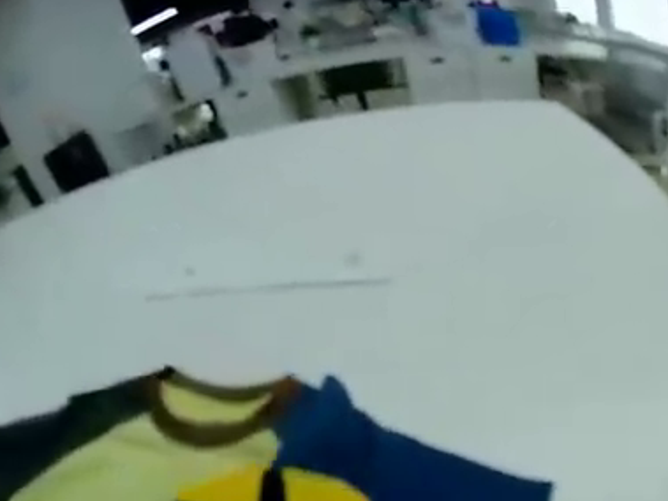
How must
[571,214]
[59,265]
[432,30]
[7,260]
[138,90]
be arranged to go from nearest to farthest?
[571,214] < [59,265] < [7,260] < [432,30] < [138,90]

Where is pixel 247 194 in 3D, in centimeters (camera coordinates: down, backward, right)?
(-9.1, -58.0, -13.6)

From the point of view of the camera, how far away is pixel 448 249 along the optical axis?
0.361 metres

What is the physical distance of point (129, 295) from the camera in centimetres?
42.7

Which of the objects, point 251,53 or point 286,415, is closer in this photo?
point 286,415

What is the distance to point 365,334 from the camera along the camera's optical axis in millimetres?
298

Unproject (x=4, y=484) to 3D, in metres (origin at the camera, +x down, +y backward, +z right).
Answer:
(0.219, -0.193, -0.306)

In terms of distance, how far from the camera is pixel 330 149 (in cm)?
65.7

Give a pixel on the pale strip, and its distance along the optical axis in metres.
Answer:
(267, 288), 0.374 metres

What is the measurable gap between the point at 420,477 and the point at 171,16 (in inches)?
213.64

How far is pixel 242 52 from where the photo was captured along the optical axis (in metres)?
2.106

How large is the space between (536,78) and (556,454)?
7.547ft

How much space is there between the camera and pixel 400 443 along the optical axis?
198 millimetres

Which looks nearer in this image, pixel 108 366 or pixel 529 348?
pixel 529 348

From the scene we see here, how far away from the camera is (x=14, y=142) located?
7.456 ft

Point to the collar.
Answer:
[214, 413]

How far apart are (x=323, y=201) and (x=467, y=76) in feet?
6.190

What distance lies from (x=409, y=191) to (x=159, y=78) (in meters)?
2.452

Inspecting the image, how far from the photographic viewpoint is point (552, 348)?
24.1 cm
